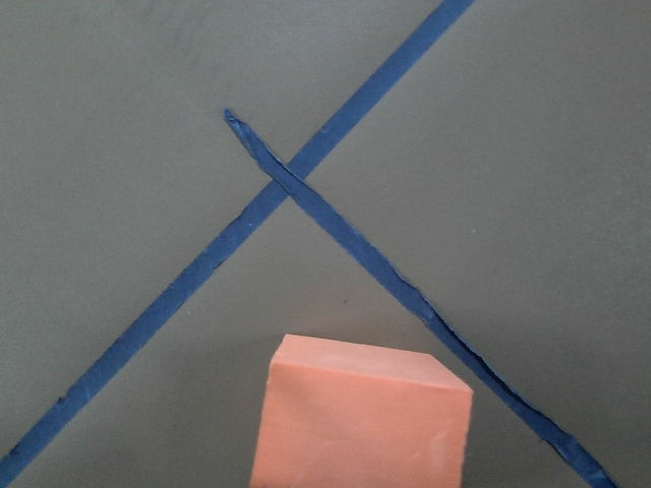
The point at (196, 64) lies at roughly 20.4 cm from the camera.
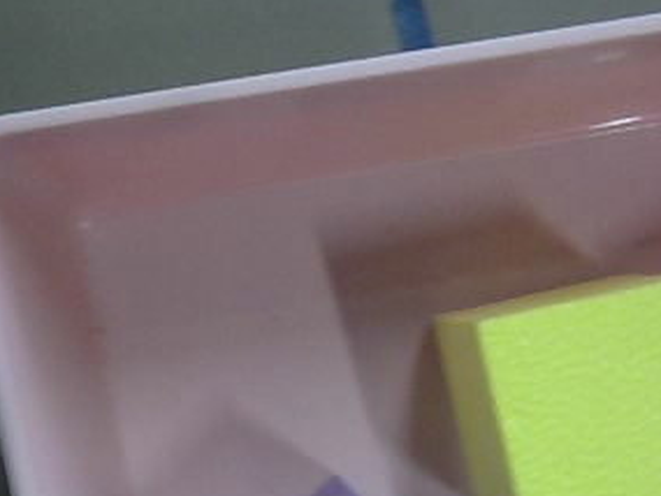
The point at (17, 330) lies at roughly 24.9 cm from the camera.
